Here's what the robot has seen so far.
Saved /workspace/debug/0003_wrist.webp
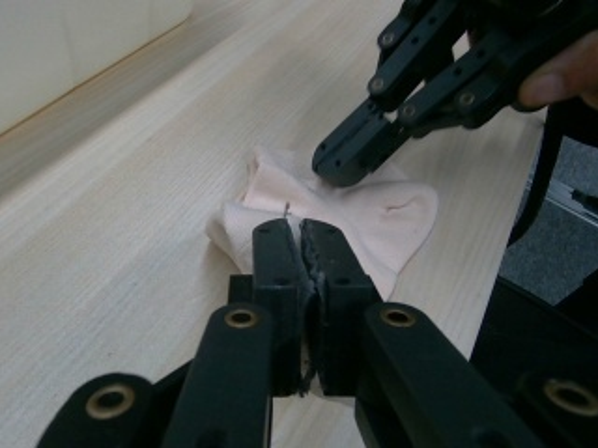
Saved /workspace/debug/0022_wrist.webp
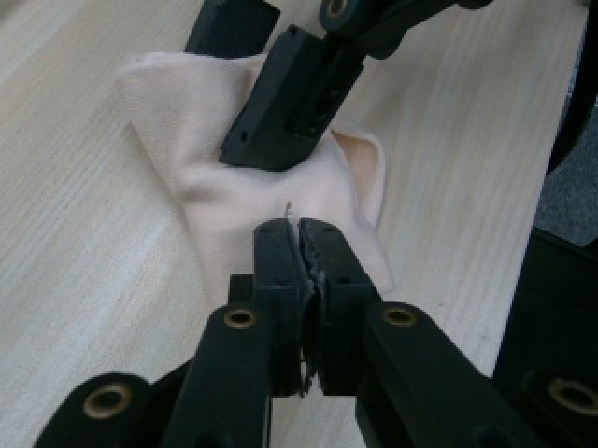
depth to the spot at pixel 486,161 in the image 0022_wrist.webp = 15.0cm
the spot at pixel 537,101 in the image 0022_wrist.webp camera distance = 16.2cm
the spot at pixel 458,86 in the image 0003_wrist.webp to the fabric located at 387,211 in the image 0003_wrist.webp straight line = 6.8cm
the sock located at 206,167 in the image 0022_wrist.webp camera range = 10.9cm
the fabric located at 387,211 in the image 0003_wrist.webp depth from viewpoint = 21.1cm
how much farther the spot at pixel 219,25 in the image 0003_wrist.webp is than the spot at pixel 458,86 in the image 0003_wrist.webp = 10.6cm
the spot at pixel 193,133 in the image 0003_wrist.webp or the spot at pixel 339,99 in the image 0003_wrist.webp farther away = The spot at pixel 339,99 in the image 0003_wrist.webp
